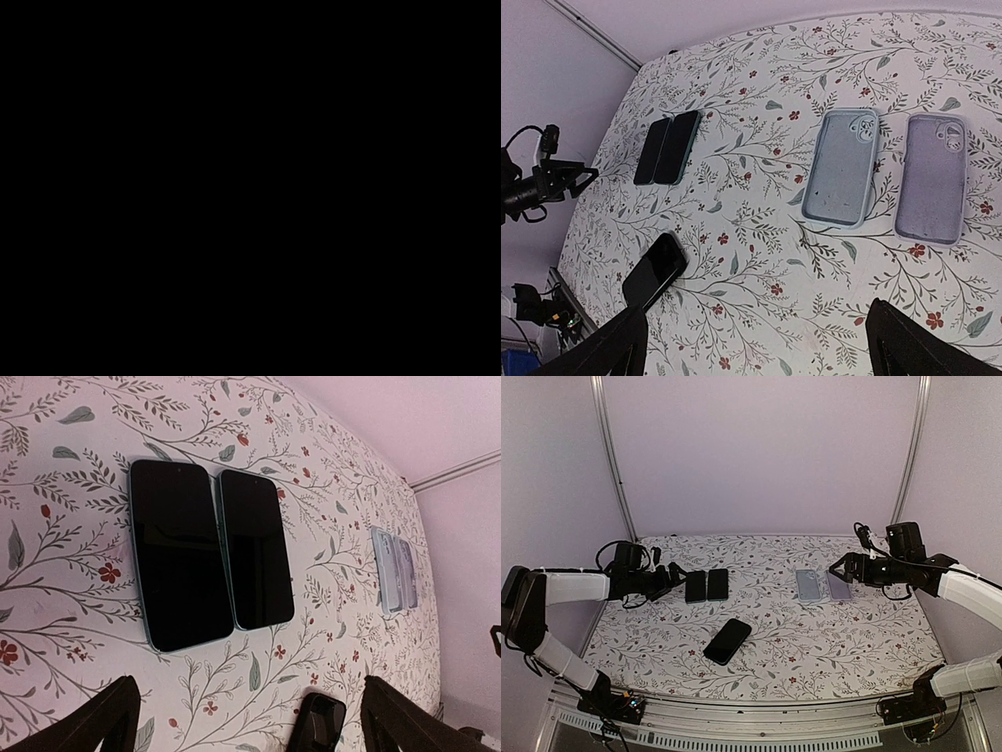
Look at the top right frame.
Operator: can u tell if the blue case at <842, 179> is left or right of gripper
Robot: Hmm, right.
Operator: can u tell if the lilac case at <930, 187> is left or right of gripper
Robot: Hmm, right.
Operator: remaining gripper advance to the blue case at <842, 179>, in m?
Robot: 0.210 m more.
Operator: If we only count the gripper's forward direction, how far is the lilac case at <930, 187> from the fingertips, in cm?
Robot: 15.4 cm from the fingertips.
